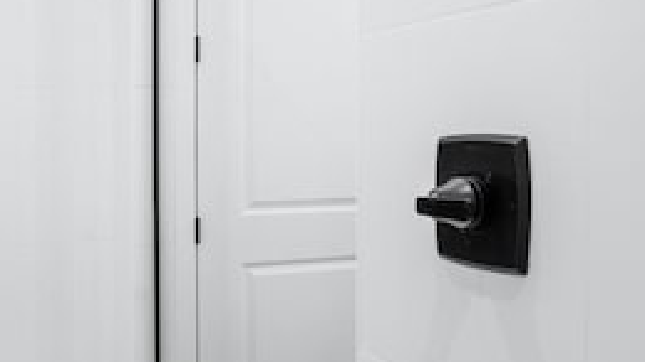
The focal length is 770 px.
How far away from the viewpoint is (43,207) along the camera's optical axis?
2186 mm

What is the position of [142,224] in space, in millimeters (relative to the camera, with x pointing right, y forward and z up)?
(-497, 2139, -116)

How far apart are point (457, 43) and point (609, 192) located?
247mm

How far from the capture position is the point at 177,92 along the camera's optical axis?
2.01 meters

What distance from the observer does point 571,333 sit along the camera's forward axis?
0.68 m

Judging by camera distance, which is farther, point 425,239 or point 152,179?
point 152,179

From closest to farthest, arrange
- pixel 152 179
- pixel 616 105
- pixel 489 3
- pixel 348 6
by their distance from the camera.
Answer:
pixel 616 105
pixel 489 3
pixel 348 6
pixel 152 179

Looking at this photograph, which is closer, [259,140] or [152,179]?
[259,140]

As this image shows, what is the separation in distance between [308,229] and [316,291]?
0.12 meters

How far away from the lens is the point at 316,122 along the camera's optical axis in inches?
56.7

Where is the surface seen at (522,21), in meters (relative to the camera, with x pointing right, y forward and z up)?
(0.19, 0.71, 0.15)

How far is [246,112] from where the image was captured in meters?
1.68

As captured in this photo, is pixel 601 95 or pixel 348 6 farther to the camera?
pixel 348 6

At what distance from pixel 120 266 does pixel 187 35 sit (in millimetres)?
718

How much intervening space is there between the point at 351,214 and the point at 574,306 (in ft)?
2.28

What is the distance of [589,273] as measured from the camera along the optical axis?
0.66m

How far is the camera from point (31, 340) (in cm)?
219

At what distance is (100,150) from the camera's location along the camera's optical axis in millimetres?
2236

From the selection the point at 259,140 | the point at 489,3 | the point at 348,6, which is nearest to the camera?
the point at 489,3

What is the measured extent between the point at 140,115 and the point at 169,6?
0.32 meters

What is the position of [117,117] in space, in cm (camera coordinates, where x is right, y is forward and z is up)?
(-60, 223, 19)

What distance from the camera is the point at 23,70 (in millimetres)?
2139

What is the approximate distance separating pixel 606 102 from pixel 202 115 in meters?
1.36
